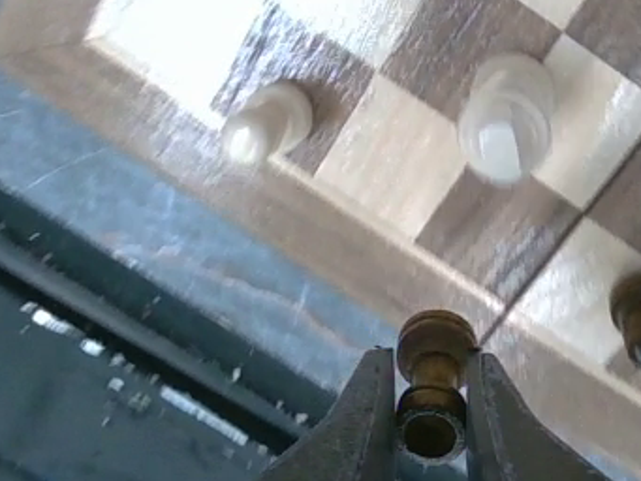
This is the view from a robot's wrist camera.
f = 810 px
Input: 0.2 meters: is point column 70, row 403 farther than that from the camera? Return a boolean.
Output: true
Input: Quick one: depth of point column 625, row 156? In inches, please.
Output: The depth is 7.1 inches.
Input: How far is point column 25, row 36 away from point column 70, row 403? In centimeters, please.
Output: About 12.5 centimeters, straight-line.
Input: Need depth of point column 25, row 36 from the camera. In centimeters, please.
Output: Around 20.9 centimeters.
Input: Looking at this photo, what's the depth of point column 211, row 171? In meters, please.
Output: That's 0.209 meters.
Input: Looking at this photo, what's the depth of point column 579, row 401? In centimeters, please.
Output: Close to 20.6 centimeters.
